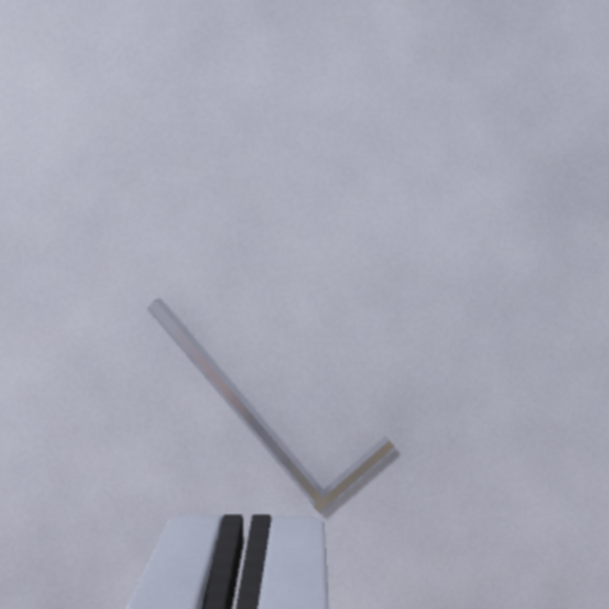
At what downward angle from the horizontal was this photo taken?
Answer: approx. 88°
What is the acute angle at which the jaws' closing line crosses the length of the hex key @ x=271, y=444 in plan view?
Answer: approx. 49°
